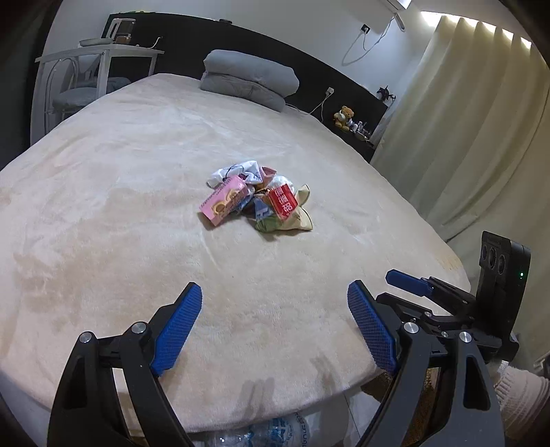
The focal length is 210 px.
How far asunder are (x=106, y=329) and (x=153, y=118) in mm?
542

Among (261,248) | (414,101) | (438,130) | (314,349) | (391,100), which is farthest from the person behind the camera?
(391,100)

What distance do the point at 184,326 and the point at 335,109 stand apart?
90.25 inches

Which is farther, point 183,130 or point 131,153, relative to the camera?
point 183,130

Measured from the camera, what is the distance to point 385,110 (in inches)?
78.28

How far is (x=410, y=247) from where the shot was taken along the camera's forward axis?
1.613 feet

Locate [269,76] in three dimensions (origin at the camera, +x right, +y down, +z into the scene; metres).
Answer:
(-0.044, -1.041, 1.169)

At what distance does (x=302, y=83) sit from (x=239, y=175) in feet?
6.118

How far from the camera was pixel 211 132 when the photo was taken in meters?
0.496

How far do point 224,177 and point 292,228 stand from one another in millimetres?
131

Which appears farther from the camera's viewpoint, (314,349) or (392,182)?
(392,182)

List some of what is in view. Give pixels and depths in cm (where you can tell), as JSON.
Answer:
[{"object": "red packet", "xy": [283, 203], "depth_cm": 26.8}, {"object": "pink snack box", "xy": [223, 201], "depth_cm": 25.2}, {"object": "cream bed cover", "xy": [103, 213], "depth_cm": 17.9}, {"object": "white side table", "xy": [103, 73]}]

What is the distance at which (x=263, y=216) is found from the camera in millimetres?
283

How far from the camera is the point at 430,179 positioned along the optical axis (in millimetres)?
1350

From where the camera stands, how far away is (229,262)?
231 millimetres

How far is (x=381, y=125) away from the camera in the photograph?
2034 mm

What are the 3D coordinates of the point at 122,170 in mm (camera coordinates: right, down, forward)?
(-237, -91, 256)

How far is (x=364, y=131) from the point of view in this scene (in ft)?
6.821
